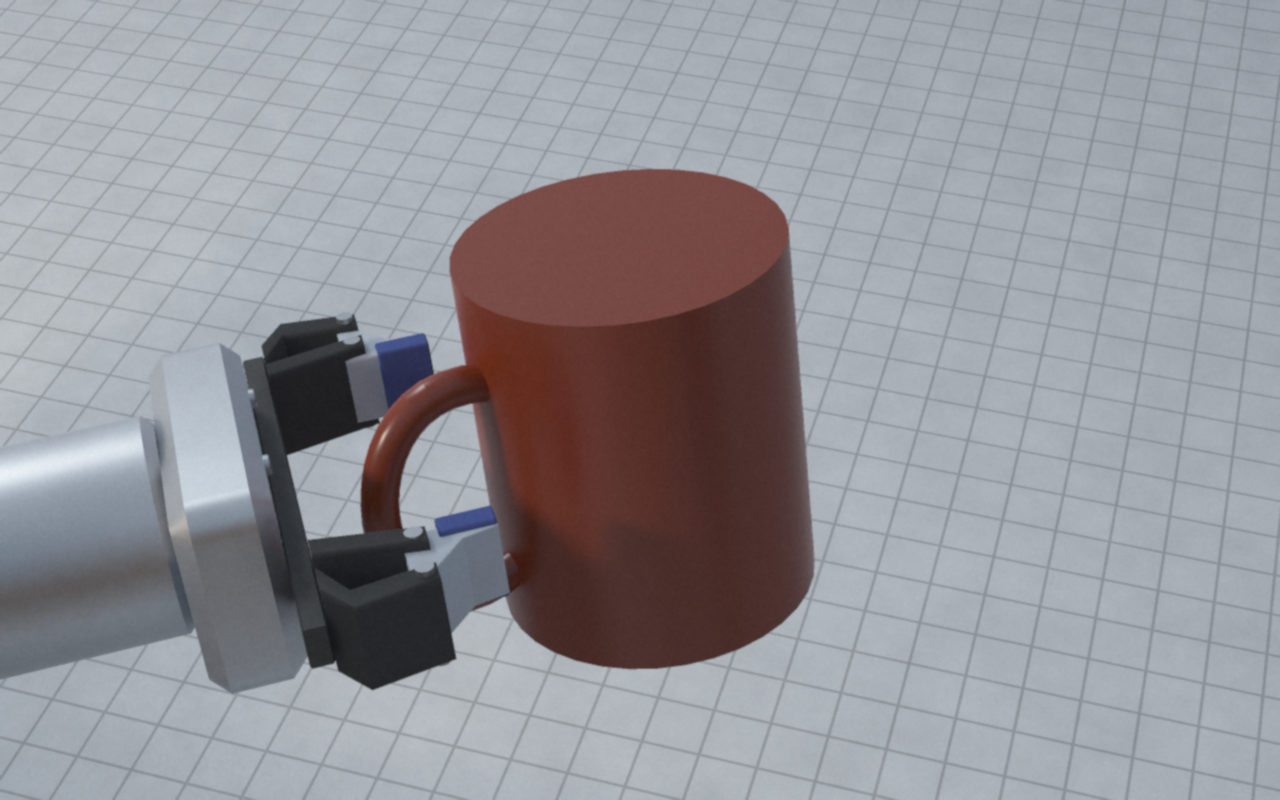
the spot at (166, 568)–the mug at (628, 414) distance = 11.7 cm.
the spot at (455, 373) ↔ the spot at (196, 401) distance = 6.7 cm.
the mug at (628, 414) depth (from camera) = 50.4 cm.
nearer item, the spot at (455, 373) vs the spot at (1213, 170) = The spot at (455, 373).
